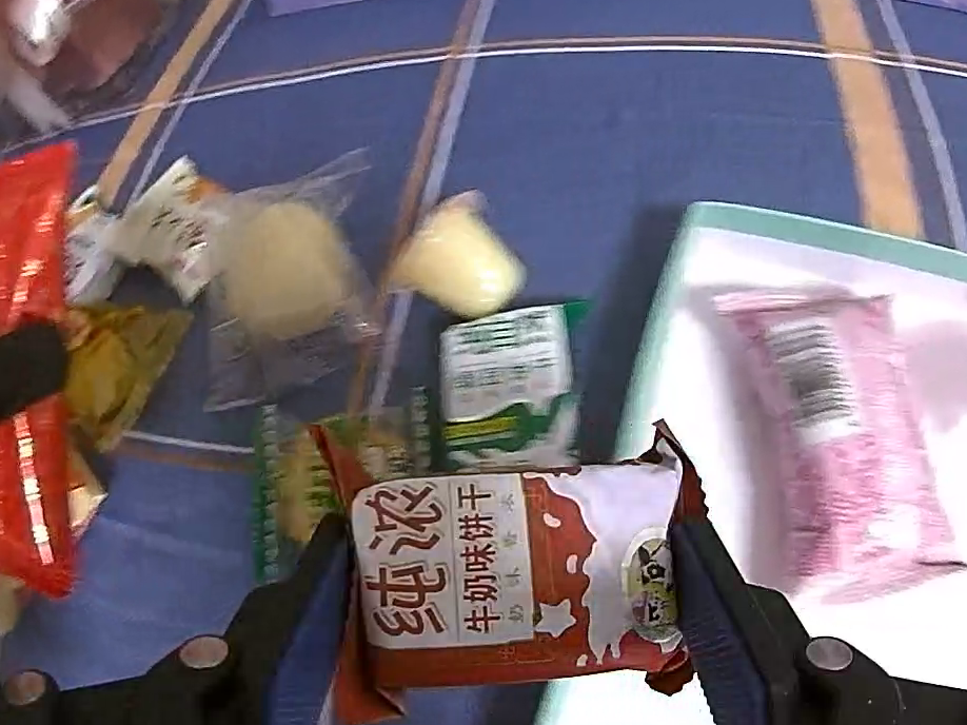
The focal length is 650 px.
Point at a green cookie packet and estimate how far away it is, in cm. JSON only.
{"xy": [506, 367], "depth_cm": 21.2}
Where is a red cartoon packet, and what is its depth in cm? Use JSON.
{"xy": [14, 471], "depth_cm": 12.8}
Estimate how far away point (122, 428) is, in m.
0.257
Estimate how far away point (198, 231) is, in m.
0.278
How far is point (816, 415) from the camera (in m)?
0.173
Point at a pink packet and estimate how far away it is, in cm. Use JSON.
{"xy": [868, 524], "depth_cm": 15.7}
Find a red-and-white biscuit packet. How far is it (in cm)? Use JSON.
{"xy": [517, 576], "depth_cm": 10.6}
